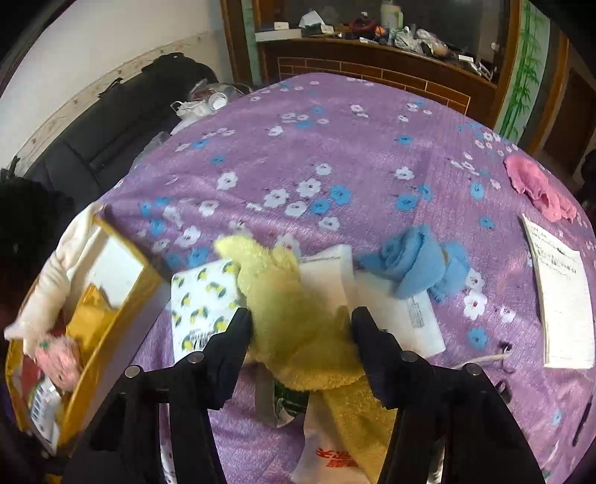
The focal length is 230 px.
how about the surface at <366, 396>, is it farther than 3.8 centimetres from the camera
yes
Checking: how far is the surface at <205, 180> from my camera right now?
22.7 centimetres
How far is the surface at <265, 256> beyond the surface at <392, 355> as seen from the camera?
6.0 centimetres
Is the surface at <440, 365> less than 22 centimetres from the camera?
yes
